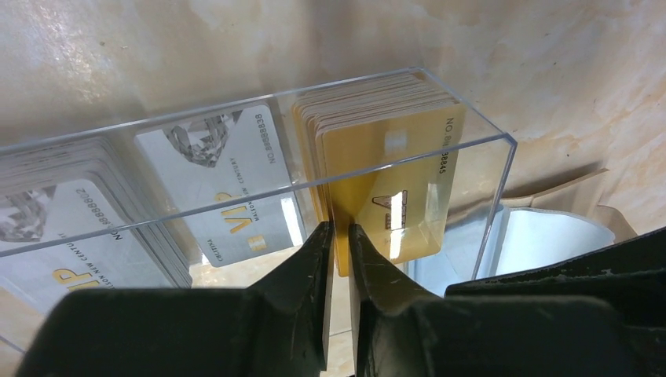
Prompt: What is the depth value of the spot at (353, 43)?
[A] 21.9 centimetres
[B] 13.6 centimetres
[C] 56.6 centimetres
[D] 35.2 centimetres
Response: B

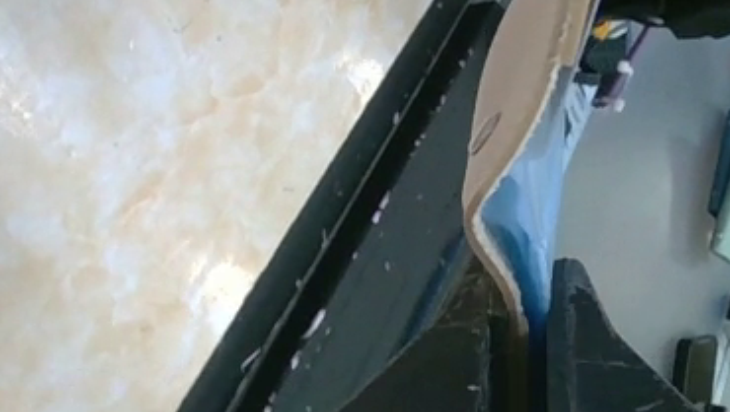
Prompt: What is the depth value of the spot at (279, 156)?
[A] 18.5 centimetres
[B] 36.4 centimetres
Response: B

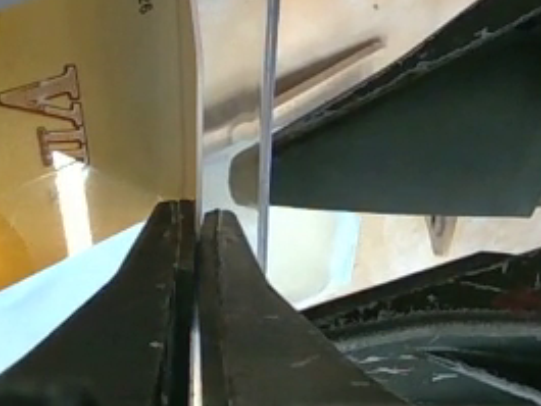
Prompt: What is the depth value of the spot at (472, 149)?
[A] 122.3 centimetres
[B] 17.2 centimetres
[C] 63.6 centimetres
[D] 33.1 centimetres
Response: B

